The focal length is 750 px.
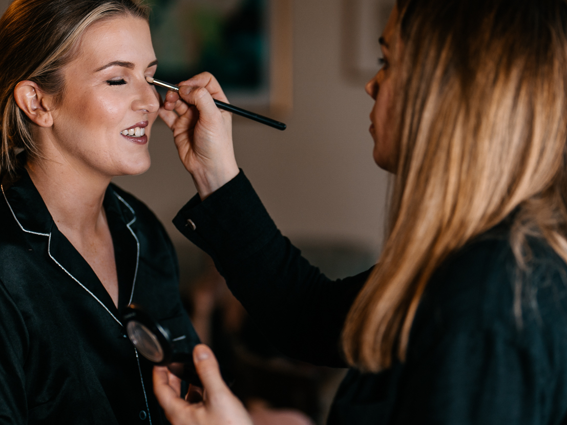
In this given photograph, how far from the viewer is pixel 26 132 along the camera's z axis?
1.21 m

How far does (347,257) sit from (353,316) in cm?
255

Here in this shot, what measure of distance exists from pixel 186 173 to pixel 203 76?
2.36m

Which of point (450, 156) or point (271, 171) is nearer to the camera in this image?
point (450, 156)

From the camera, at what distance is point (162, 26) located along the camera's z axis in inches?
141

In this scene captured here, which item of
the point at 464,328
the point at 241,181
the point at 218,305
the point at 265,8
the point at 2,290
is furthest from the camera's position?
the point at 265,8

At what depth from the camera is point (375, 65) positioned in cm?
361

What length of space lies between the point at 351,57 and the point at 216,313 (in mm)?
1421

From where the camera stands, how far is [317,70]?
11.7 ft

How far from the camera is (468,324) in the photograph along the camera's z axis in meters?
0.74

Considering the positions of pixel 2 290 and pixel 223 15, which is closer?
pixel 2 290

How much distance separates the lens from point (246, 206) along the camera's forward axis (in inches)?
47.4

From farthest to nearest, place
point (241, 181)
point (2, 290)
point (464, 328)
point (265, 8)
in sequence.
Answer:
point (265, 8) > point (241, 181) > point (2, 290) > point (464, 328)

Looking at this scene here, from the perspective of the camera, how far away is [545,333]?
2.49ft

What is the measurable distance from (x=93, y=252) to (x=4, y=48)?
357 mm

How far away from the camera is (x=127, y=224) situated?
131 centimetres

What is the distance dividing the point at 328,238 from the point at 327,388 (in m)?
0.80

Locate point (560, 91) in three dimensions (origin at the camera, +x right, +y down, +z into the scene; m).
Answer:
(0.30, -0.13, 0.81)

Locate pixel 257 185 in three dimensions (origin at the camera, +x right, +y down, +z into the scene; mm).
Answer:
(-125, -132, 3655)

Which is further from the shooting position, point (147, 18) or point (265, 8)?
point (265, 8)

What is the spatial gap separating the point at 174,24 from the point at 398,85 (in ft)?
9.52

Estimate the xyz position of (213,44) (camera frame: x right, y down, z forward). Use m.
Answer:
(-0.34, -0.81, 3.60)

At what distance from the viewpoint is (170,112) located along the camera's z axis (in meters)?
1.29
